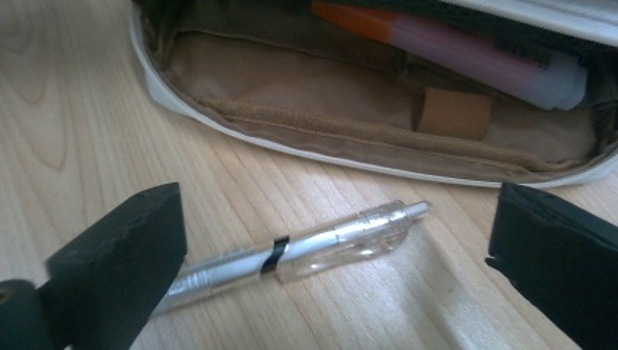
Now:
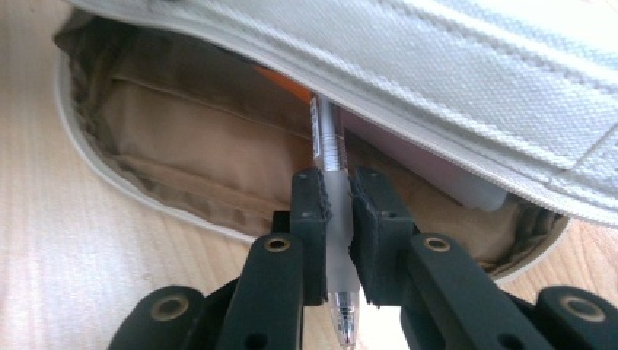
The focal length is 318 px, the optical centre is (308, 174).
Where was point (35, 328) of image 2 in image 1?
hidden
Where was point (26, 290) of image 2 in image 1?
hidden
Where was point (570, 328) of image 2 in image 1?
on the gripper
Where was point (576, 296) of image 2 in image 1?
on the gripper
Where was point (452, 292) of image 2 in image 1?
on the gripper
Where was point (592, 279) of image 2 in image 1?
out of view
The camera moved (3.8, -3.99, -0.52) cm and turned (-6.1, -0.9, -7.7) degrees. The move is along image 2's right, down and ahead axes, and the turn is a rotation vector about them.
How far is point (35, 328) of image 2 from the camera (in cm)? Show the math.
Match in image 1: hidden, so can't triangulate
Depth by eye ≈ 11.9 cm
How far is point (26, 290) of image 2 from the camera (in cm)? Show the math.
Match in image 1: hidden, so can't triangulate
Depth by eye ≈ 12.3 cm
